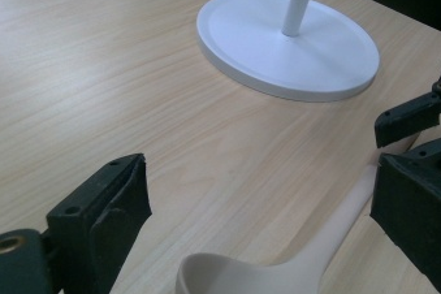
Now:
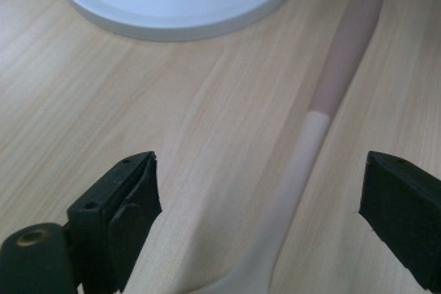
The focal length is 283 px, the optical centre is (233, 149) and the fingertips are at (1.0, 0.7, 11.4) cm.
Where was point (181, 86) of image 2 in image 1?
[270, 124]
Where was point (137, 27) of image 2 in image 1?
[248, 76]
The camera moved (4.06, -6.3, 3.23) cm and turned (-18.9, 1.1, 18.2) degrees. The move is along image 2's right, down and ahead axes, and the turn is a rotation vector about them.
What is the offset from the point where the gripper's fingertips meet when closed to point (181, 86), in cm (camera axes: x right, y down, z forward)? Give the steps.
Match in image 1: (270, 124)
Lens distortion: small
Corrected for the turn = (270, 124) rotated by (18.9, -1.1, -18.2) degrees = (241, 14)
Parallax in y = 14 − 86 = -72 px
Pixels from centre = 14 − 149 = -135 px
Depth = (focal length × move down − pixels from centre × move ahead) ÷ parallax = (283 × (-6.3) − (-135) × 3.23) ÷ (-72) = (-1782.9 − (-436.05)) ÷ (-72) = -1346.85 ÷ (-72) = 18.7 cm
Right of the camera = (x − centre x) × depth ÷ focal length = (181 − 233) × 18.7 ÷ 283 = -3.4 cm
Down from the camera = (y − centre y) × depth ÷ focal length = (86 − 149) × 18.7 ÷ 283 = -4.2 cm
From the fingertips = (right, down, depth) − fingertips = (-3.4, -4.2, 18.7) − (1.0, 0.7, 11.4) = (-4.4, -4.9, 7.3) cm
Between the fingers? no
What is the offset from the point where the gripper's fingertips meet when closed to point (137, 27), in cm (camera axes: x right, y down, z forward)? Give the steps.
Match in image 1: (248, 76)
Lens distortion: small
Corrected for the turn = (248, 76) rotated by (18.9, -1.1, -18.2) degrees = (201, -36)
Parallax in x = 201 − 137 = 64 px
Pixels from centre = 201 − 233 = -32 px
Depth = (focal length × move right − pixels from centre × move ahead) ÷ parallax = (283 × 4.06 − (-32) × 3.23) ÷ 64 = (1148.98 − (-103.36)) ÷ 64 = 1252.34 ÷ 64 = 19.6 cm
Right of the camera = (x − centre x) × depth ÷ focal length = (137 − 233) × 19.6 ÷ 283 = -6.6 cm
Down from the camera = (y − centre y) × depth ÷ focal length = (27 − 149) × 19.6 ÷ 283 = -8.4 cm
From the fingertips = (right, down, depth) − fingertips = (-6.6, -8.4, 19.6) − (1.0, 0.7, 11.4) = (-7.6, -9.1, 8.2) cm
Between the fingers? no
